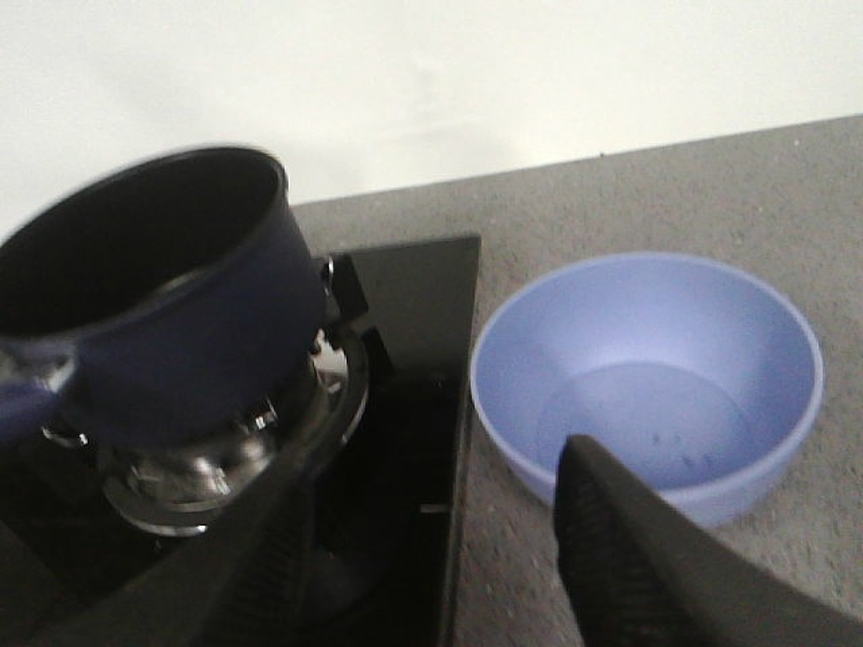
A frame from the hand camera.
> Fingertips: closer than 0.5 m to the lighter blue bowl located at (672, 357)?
yes
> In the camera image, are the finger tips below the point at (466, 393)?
yes
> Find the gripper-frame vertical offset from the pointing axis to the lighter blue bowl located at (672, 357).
down 0.083 m
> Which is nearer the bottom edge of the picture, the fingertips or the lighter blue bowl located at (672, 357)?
the fingertips
